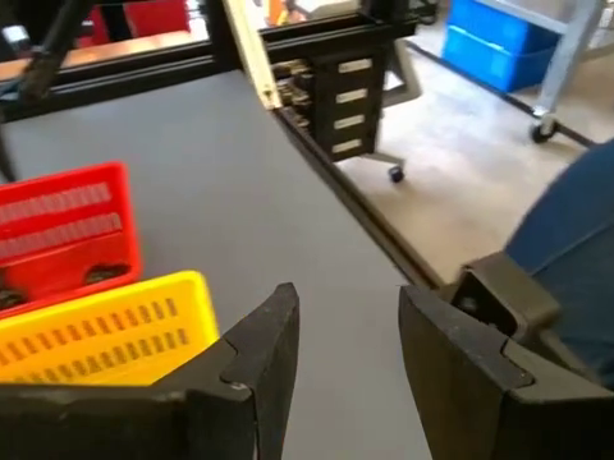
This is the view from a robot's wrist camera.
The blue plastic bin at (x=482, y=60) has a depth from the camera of 2.273 m.
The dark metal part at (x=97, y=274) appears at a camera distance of 0.282 m.
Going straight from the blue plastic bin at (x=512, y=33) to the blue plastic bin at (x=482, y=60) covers 0.209 m.
